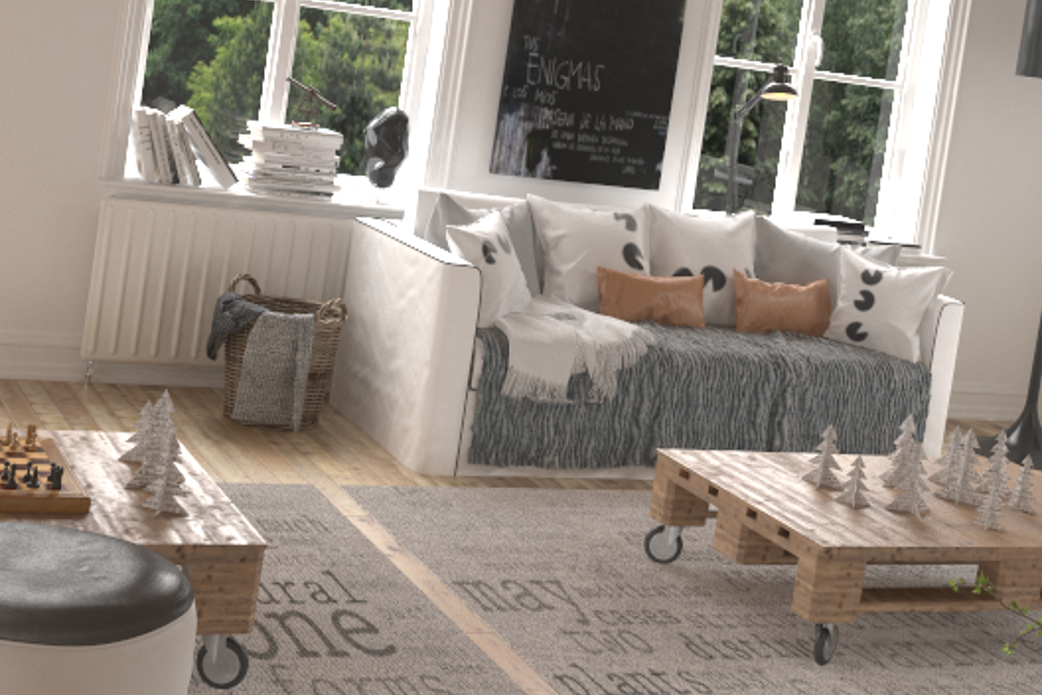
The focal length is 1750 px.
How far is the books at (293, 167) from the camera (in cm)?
601.0
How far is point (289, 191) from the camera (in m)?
5.999
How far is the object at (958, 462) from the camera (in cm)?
453.3
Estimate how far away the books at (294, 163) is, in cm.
600.8
